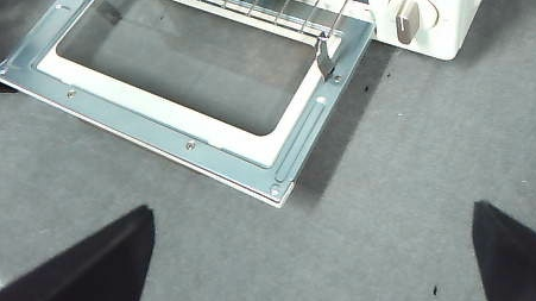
Is advancing the gripper 20 centimetres too little to take its fingertips up to the oven located at column 220, row 81? (Y/N) -> Y.
To line up with the oven located at column 220, row 81, should the gripper slide right or left? -> left
